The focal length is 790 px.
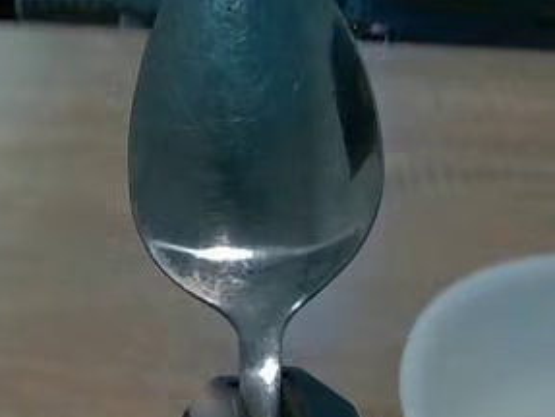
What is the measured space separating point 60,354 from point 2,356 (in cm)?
1.8

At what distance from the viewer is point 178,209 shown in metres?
0.12

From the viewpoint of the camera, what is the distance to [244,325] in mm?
116

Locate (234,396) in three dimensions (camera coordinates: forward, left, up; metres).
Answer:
(0.100, 0.005, -0.024)

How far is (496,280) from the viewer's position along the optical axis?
0.714 feet

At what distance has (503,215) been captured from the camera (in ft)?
1.17

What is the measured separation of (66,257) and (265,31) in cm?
19.1

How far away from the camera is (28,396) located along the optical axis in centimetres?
22.1

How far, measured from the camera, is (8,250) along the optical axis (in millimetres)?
297

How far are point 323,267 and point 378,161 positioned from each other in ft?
0.07

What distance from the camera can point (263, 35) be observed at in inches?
5.00

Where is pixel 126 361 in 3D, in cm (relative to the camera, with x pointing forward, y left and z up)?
(24.0, 4.7, -4.8)

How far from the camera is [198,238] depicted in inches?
4.85

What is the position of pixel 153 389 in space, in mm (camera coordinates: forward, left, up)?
(231, 37, -54)

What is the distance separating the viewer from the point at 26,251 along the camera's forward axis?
29.6 centimetres
